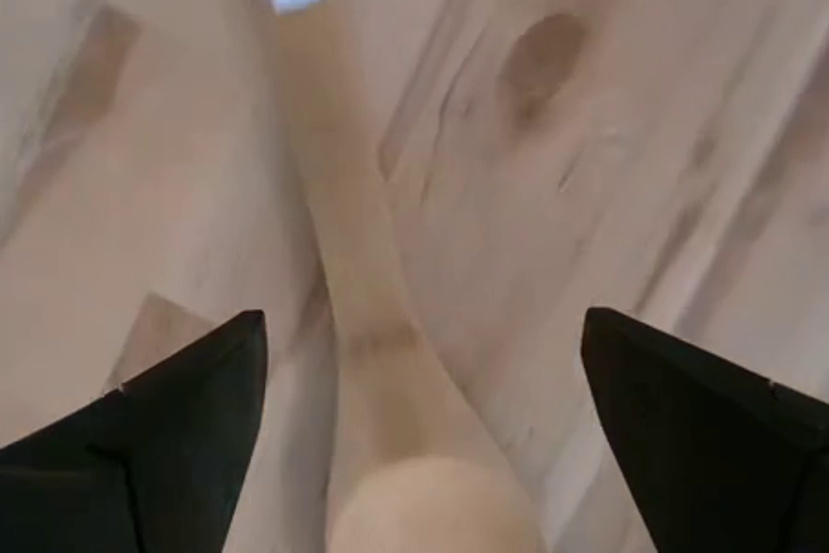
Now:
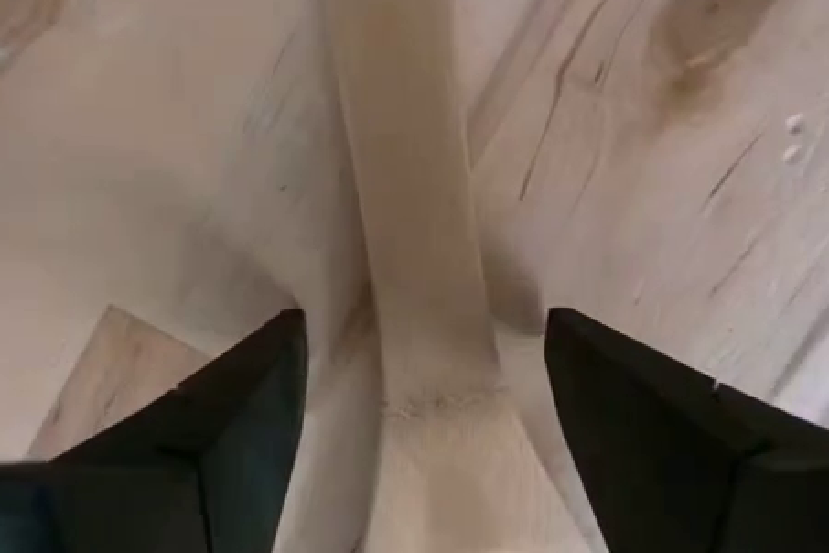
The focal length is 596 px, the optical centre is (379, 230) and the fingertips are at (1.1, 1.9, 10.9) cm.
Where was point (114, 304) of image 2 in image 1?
[152, 292]
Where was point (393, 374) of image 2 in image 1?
[342, 328]
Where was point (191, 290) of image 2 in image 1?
[203, 279]
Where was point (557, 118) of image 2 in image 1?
[442, 139]
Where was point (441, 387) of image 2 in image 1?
[377, 333]
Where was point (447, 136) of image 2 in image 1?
[366, 159]
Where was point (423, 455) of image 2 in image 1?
[367, 382]
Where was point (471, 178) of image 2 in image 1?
[386, 188]
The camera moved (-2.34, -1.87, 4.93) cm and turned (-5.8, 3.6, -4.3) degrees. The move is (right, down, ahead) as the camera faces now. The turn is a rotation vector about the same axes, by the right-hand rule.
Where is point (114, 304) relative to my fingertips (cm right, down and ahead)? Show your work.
In image 1: (152, 292)
Lens distortion: small
With the camera's turn undone = (152, 292) rotated by (5.8, -3.6, 4.3) degrees = (107, 213)
Parallax in y = 213 - 304 = -91 px
Pixels from centre = 213 - 230 = -17 px
Depth = (focal length * move down - pixels from centre * move ahead) / parallax = (596 * (-1.87) - (-17) * 4.93) / (-91) = (-1114.52 - (-83.81)) / (-91) = -1030.71 / (-91) = 11.3 cm
Right of the camera = (x - centre x) * depth / focal length = (114 - 379) * 11.3 / 596 = -5.0 cm
Down from the camera = (y - centre y) * depth / focal length = (304 - 230) * 11.3 / 596 = 1.4 cm
Offset = (right, down, depth) - fingertips = (-5.0, 1.4, 11.3) - (1.1, 1.9, 10.9) = (-6.1, -0.5, 0.4) cm
Between the fingers? no
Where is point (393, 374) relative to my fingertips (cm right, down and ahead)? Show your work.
In image 1: (342, 328)
Lens distortion: small
With the camera's turn undone = (342, 328) rotated by (5.8, -3.6, 4.3) degrees = (300, 263)
Parallax in y = 263 - 374 = -111 px
Pixels from centre = 263 - 230 = 33 px
Depth = (focal length * move down - pixels from centre * move ahead) / parallax = (596 * (-1.87) - 33 * 4.93) / (-111) = (-1114.52 - 162.69) / (-111) = -1277.21 / (-111) = 11.5 cm
Right of the camera = (x - centre x) * depth / focal length = (393 - 379) * 11.5 / 596 = 0.3 cm
Down from the camera = (y - centre y) * depth / focal length = (374 - 230) * 11.5 / 596 = 2.8 cm
Offset = (right, down, depth) - fingertips = (0.3, 2.8, 11.5) - (1.1, 1.9, 10.9) = (-0.8, 0.9, 0.6) cm
Between the fingers? maybe
